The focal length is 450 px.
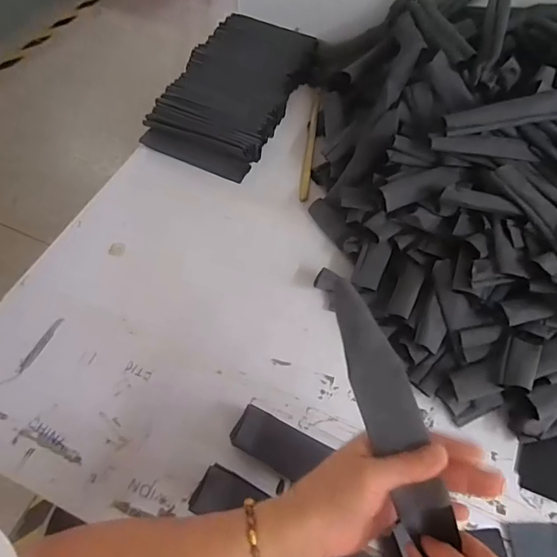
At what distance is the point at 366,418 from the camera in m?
0.36

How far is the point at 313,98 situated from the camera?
0.85 meters

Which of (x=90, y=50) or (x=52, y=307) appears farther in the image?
(x=90, y=50)

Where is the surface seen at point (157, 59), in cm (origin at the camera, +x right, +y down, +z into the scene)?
(-60.4, -109.2, 223.1)

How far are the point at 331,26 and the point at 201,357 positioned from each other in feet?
2.23

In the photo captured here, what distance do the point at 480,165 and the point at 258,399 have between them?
43.6cm

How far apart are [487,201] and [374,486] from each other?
15.75 inches

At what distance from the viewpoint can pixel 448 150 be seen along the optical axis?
0.60 metres

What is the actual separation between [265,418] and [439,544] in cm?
23.7

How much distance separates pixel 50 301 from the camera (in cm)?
63.2

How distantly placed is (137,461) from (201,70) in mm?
671

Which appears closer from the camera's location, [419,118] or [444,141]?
[444,141]

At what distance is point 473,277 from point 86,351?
1.629 ft

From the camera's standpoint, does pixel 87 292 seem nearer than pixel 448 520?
No

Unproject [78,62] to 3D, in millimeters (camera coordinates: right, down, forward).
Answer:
(-905, -981, 2035)

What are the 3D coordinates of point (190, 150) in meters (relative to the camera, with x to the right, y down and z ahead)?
(-0.152, -0.220, 0.774)

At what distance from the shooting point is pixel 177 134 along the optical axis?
30.79 inches

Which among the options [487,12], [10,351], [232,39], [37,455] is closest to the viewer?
[37,455]

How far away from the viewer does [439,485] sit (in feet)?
1.14

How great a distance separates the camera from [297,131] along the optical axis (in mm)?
817

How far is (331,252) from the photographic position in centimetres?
67.6

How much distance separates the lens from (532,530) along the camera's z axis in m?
0.51

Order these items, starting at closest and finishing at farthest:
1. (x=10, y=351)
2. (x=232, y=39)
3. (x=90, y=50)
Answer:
(x=10, y=351) → (x=232, y=39) → (x=90, y=50)
